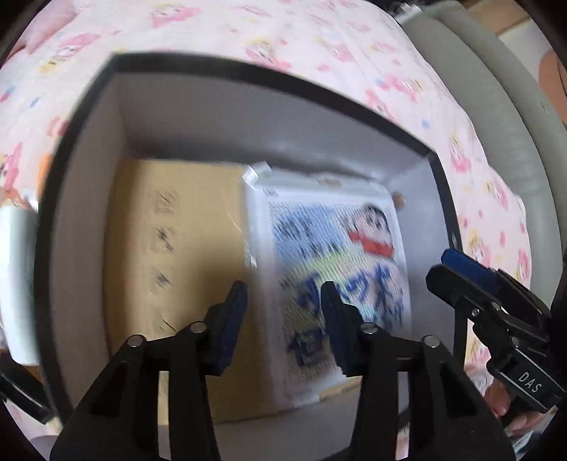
What distance separates the spot at (453, 147) from the camera?
=> 36.4 cm
Tell me the depth offset from the spot at (449, 311) to the spot at (280, 62).
=> 8.4 cm
For my depth test, please say which of the spot at (433, 101) and the spot at (340, 172) is the farther object.
=> the spot at (433, 101)
